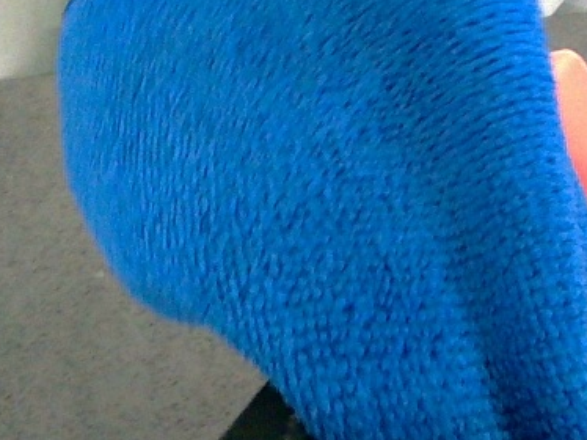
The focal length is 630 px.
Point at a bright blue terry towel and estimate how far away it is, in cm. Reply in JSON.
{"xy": [319, 170], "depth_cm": 8.8}
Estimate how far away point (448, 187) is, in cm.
8.6
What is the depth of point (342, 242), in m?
0.083
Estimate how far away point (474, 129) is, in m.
0.086
